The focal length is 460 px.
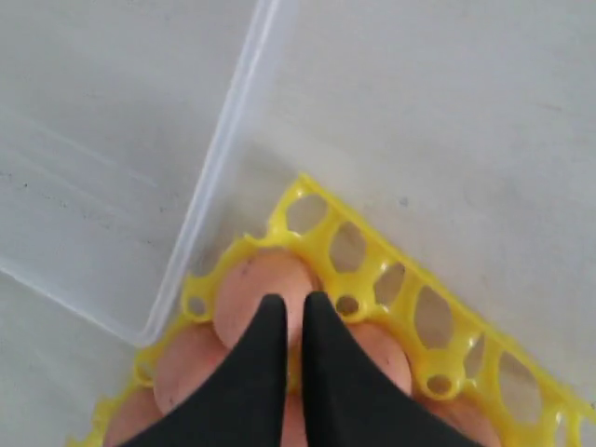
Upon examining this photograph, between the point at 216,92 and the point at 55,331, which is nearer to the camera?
the point at 216,92

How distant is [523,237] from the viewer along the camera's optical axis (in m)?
0.212

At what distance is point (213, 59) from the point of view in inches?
8.95

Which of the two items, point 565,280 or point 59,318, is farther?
point 59,318

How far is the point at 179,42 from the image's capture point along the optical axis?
9.06 inches

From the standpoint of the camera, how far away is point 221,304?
0.611 ft

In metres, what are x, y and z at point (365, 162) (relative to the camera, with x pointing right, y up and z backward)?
(0.033, 0.020, -0.221)

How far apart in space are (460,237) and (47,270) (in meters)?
0.244

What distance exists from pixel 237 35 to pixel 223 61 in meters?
0.014

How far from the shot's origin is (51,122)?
0.856 ft

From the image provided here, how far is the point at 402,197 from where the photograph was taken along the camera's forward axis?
0.723 feet

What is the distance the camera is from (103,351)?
0.960ft

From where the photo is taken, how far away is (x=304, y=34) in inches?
8.44

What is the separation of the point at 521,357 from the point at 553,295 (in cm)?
3.3

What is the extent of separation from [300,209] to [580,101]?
130 mm

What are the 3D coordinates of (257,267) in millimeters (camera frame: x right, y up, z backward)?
(-16, -26, -186)

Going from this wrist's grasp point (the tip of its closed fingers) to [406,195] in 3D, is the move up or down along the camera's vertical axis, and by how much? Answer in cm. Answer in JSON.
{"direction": "up", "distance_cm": 3.7}

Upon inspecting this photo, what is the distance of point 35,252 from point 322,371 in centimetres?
26.5

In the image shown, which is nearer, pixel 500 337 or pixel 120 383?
pixel 500 337

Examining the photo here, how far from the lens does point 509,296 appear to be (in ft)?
0.720

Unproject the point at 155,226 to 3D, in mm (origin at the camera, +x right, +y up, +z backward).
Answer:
(-80, -12, -261)

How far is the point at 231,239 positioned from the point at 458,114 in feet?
0.428

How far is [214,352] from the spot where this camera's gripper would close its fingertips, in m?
0.084

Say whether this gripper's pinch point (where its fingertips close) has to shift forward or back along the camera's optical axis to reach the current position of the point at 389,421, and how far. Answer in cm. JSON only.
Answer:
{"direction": "back", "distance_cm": 5.4}

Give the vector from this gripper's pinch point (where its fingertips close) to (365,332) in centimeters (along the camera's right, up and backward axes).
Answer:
(2.8, -1.9, -6.2)
